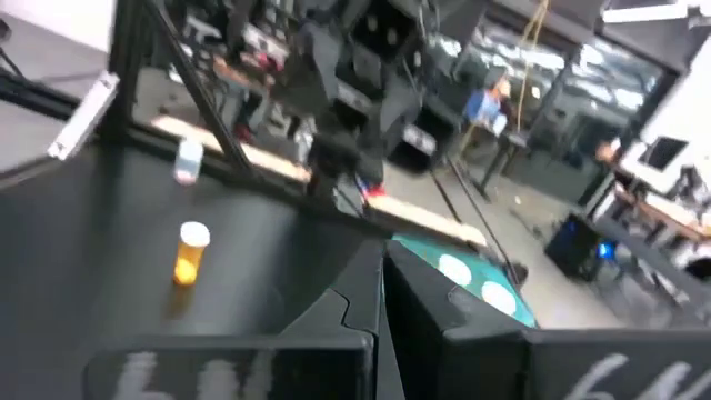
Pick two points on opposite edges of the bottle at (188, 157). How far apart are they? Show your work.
Actual span ≈ 6.9 cm
Opposite edges: (183, 183), (193, 140)
Span in pixels = √((193 - 183)² + (183 - 140)²) = 44 px
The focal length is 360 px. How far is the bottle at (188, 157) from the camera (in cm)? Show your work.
Distance = focal length × actual span / span in pixels = 360 × 6.9 / 44 = 56.5 cm
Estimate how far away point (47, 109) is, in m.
0.577
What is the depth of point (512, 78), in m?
4.122
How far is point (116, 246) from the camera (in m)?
0.390
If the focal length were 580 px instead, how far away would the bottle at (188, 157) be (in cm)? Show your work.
Distance = focal length × actual span / span in pixels = 580 × 6.9 / 44 = 91.0 cm
